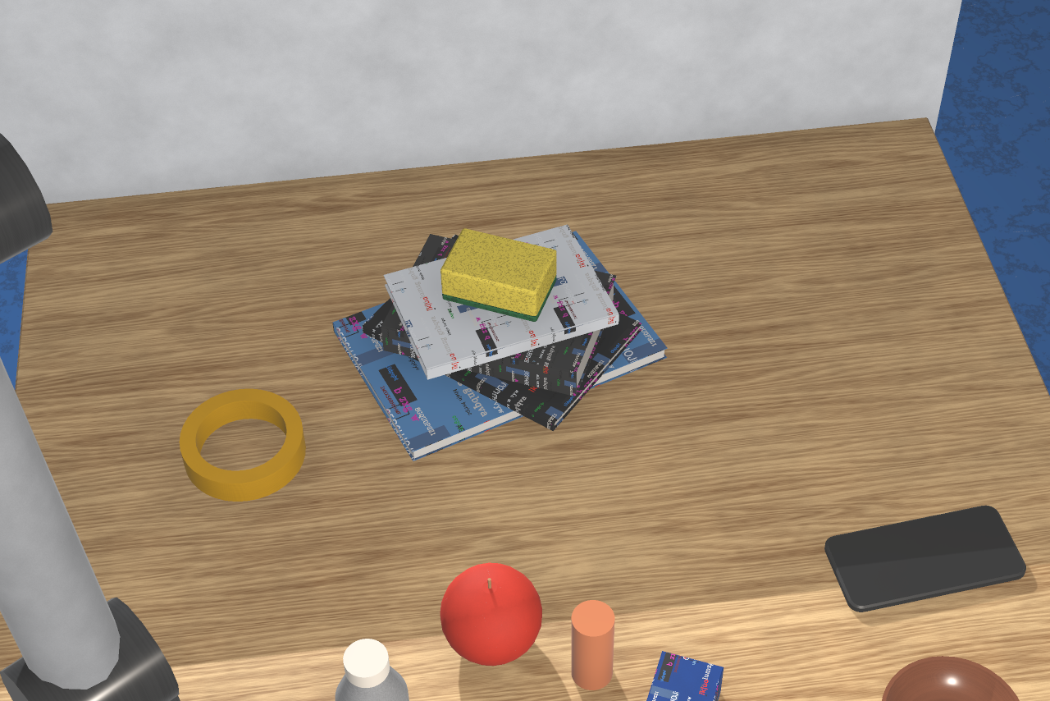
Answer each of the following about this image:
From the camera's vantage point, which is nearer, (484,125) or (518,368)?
(518,368)

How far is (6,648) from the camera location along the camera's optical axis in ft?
4.406

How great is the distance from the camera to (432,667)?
4.346ft

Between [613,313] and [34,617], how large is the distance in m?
0.570

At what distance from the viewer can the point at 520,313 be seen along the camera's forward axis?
1.475 meters

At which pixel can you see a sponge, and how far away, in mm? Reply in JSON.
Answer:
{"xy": [499, 274], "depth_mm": 1463}

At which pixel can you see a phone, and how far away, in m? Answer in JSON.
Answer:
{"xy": [924, 558], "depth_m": 1.375}

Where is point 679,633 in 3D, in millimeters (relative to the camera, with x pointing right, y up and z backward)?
(120, -219, -1342)

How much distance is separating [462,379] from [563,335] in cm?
9.7

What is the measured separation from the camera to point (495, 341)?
1462 millimetres

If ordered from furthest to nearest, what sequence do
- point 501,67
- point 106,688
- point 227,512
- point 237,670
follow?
point 501,67
point 227,512
point 237,670
point 106,688

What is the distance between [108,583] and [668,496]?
458mm

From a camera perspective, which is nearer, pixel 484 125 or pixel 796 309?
pixel 796 309

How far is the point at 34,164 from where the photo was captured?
164.5 centimetres

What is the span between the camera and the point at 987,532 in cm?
139.1

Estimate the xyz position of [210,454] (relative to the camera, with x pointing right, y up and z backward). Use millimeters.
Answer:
(-266, -88, -1469)

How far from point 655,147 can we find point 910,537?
517 mm

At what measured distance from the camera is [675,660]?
1.284 metres

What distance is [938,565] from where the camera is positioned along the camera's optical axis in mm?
1370
